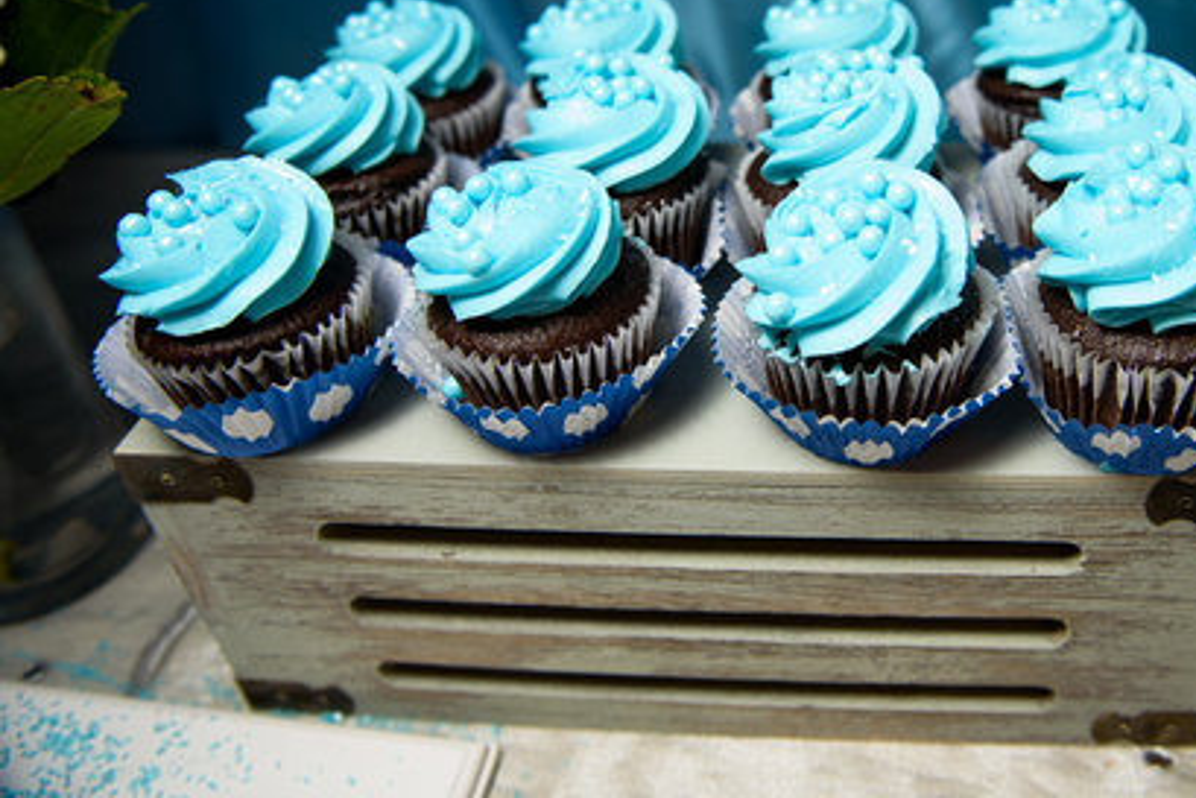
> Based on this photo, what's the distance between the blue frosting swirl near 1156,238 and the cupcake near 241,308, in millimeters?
Roughly 228 millimeters.
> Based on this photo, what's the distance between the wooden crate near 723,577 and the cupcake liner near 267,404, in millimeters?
Roughly 129 millimeters.
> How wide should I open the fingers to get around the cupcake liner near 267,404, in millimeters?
Roughly 69 millimeters.
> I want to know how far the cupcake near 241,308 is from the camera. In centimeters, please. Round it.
Roughly 37 centimeters.
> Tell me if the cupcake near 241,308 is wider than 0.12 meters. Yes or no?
No.
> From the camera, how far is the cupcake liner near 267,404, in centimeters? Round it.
Roughly 37 centimeters.
